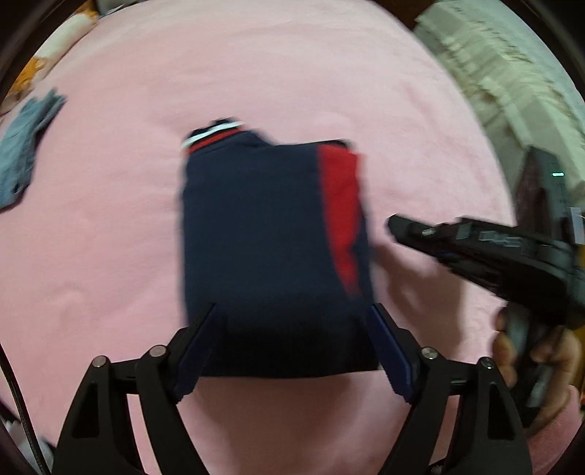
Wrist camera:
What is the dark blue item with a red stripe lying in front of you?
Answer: A folded piece of clothing
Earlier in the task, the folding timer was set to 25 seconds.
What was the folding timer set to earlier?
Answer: 25 seconds
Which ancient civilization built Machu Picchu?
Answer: The Inca
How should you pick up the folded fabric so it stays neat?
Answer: Grip all the layers together and lift slowly
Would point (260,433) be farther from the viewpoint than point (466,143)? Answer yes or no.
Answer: No
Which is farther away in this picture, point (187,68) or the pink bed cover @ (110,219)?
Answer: point (187,68)
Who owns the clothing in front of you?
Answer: I can't tell who owns it from the photo.
